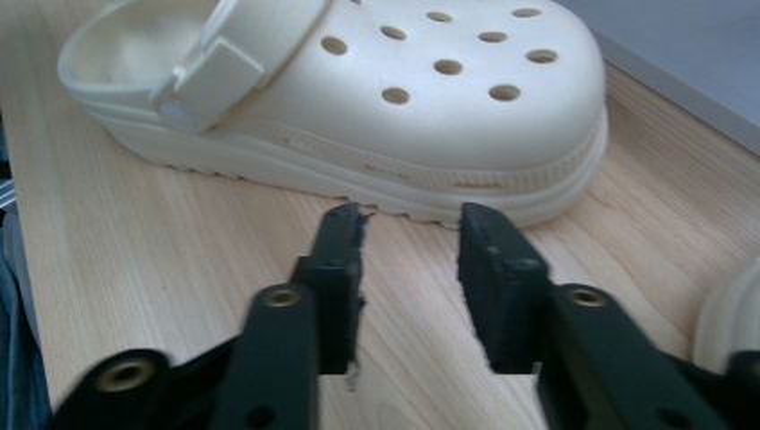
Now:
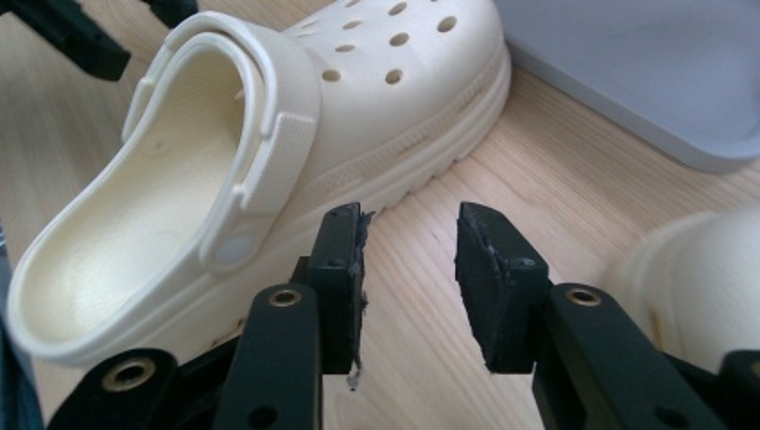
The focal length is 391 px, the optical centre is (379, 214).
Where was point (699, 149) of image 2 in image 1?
out of view
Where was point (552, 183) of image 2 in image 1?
[632, 185]
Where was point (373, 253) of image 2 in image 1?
[422, 247]
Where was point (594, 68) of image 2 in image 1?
[686, 60]
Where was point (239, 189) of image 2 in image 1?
moved
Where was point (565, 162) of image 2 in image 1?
[647, 162]
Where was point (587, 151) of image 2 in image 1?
[672, 152]
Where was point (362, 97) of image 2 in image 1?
moved
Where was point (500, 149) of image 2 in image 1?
hidden
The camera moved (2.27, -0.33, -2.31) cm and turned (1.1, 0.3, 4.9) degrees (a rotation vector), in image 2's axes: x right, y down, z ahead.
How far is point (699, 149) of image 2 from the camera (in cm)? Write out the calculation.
In image 1: out of view, so can't triangulate
Depth by eye ≈ 18.0 cm
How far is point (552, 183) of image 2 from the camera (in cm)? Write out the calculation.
In image 1: (632, 185)
Lens distortion: small
Without the rotation = (632, 185) rotated by (-1.1, -0.3, -4.9) degrees = (626, 171)
Shift in x = 626 - 552 = 74 px
Pixels from centre = 626 - 379 = 247 px
Depth = (focal length × move right - pixels from centre × move ahead) / shift = (391 × 2.27 - 247 × (-2.31)) / 74 = (887.57 - (-570.57)) / 74 = 1458.14 / 74 = 19.7 cm
